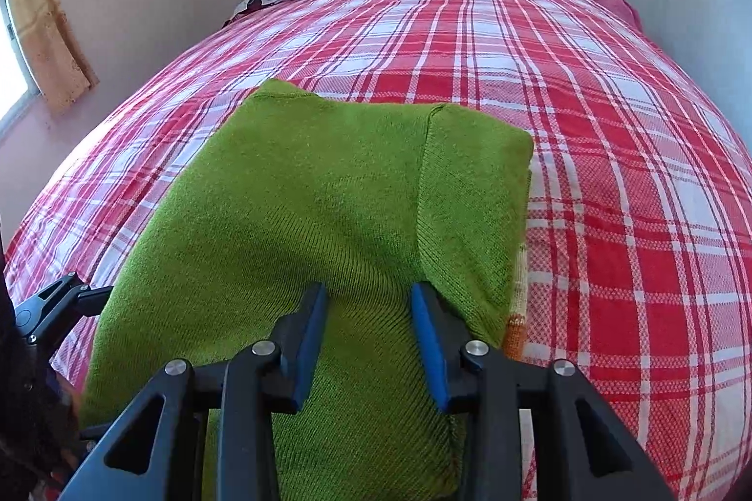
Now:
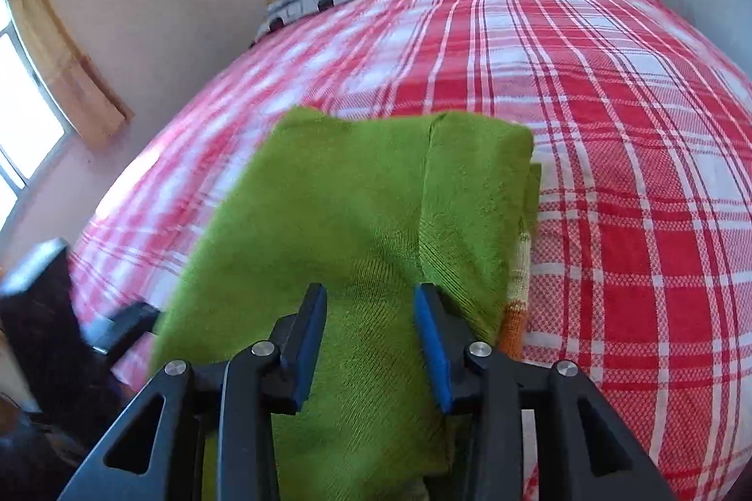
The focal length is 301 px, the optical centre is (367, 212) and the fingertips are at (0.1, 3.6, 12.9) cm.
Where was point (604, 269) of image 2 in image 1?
[590, 281]
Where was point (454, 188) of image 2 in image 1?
[456, 188]
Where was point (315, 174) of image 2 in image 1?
[294, 154]
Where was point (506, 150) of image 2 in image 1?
[510, 153]
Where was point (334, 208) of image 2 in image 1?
[317, 194]
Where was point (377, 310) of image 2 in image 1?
[365, 308]
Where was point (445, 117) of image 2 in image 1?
[444, 108]
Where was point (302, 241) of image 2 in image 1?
[277, 228]
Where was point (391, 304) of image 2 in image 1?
[381, 302]
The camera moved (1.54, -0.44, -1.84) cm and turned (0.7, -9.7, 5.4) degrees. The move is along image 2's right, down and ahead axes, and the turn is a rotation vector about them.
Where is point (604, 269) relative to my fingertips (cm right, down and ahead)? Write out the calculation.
In image 1: (590, 281)
Lens distortion: noticeable, but triangulation still works here
With the camera's turn undone = (590, 281) rotated by (-0.7, 9.7, -5.4) degrees = (689, 269)
Disparity in x = 689 - 604 = 85 px
Pixels from centre = 689 - 367 = 322 px
Depth = (focal length * move right - pixels from centre * move ahead) / disparity = (301 * 1.54 - 322 * (-1.84)) / 85 = (463.54 - (-592.48)) / 85 = 1056.02 / 85 = 12.4 cm
Right of the camera ≈ 13.0 cm
Down from the camera ≈ 3.2 cm
Offset = (right, down, depth) - fingertips = (13.0, 3.2, 12.4) - (0.1, 3.6, 12.9) = (12.9, -0.4, -0.5) cm
Is that point where the fingertips would close? no
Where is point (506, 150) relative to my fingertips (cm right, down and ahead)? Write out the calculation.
In image 1: (510, 153)
Lens distortion: noticeable, but triangulation still works here
With the camera's turn undone = (510, 153) rotated by (-0.7, 9.7, -5.4) degrees = (571, 134)
Disparity in x = 571 - 506 = 65 px
Pixels from centre = 571 - 367 = 204 px
Depth = (focal length * move right - pixels from centre * move ahead) / disparity = (301 * 1.54 - 204 * (-1.84)) / 65 = (463.54 - (-375.36)) / 65 = 838.9 / 65 = 12.9 cm
Right of the camera ≈ 6.6 cm
Down from the camera ≈ -2.9 cm
Offset = (right, down, depth) - fingertips = (6.6, -2.9, 12.9) - (0.1, 3.6, 12.9) = (6.5, -6.5, 0.0) cm
Is that point where the fingertips would close? no
